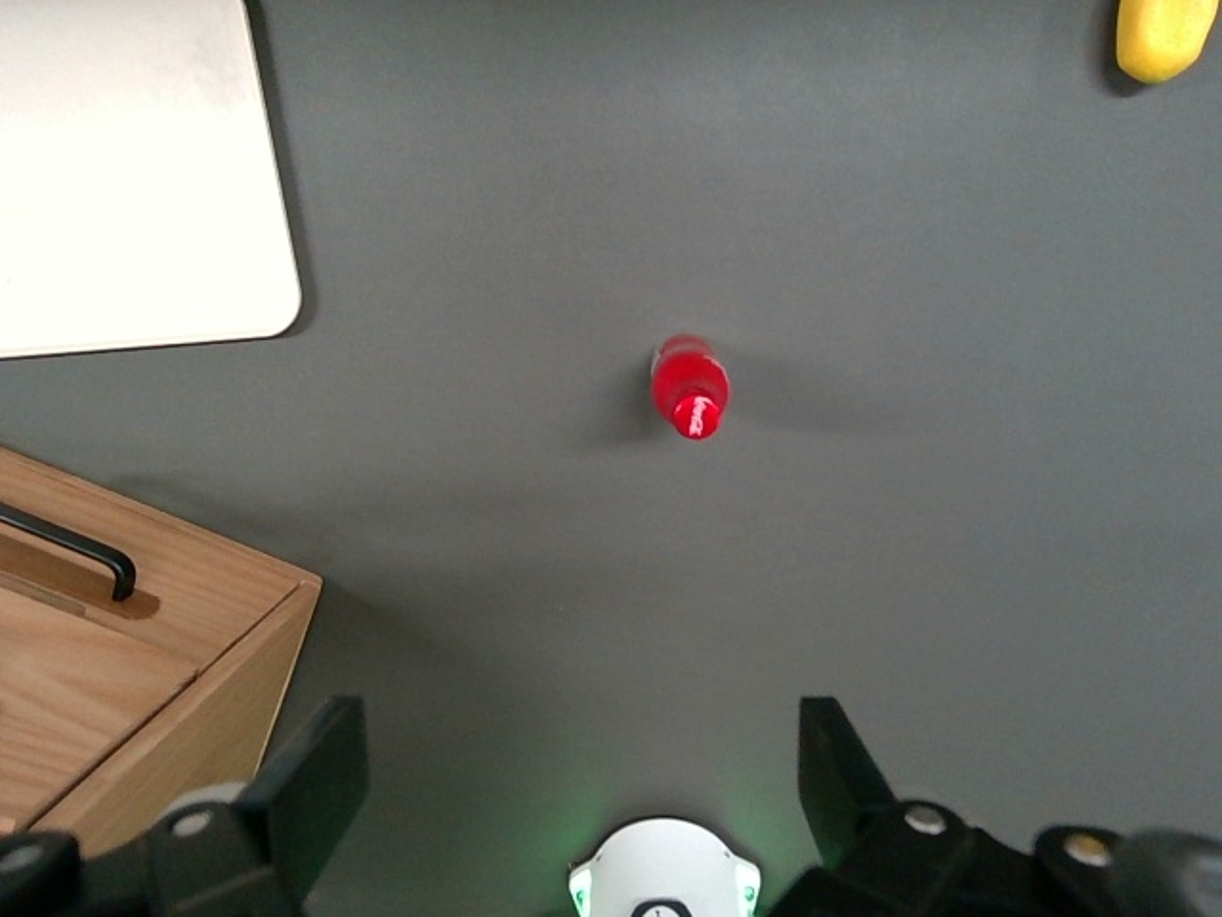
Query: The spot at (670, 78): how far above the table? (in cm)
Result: 0.0
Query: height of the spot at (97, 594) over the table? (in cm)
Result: 13.9
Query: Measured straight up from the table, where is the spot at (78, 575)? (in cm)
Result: 12.7
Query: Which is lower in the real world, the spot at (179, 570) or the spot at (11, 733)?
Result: spot at (179, 570)
